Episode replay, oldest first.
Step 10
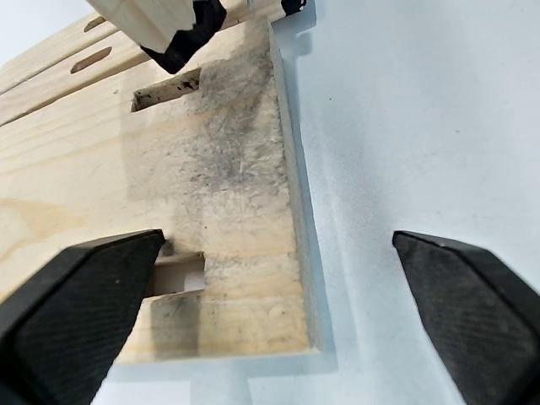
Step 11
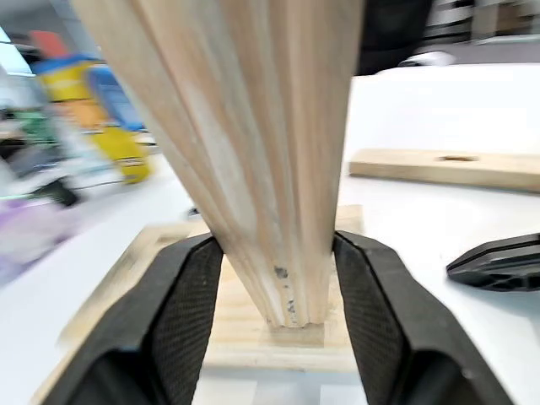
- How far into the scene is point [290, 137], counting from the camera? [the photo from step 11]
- 5.5 cm
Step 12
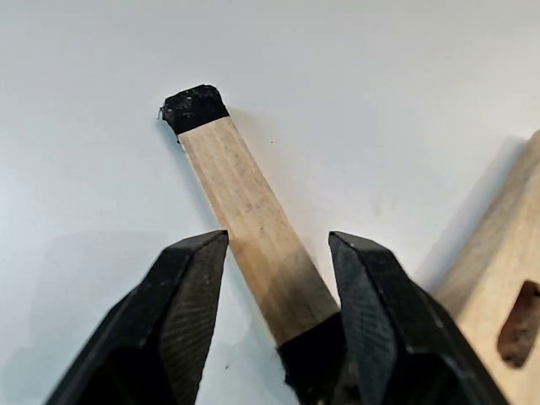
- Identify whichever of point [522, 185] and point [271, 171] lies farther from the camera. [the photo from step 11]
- Point [522, 185]
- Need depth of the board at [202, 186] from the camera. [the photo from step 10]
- 10.1 cm
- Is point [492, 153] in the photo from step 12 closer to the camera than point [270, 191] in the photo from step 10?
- No
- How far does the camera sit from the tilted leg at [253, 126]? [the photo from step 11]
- 5.2 cm
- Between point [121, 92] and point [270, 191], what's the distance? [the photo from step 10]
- 10.3 cm
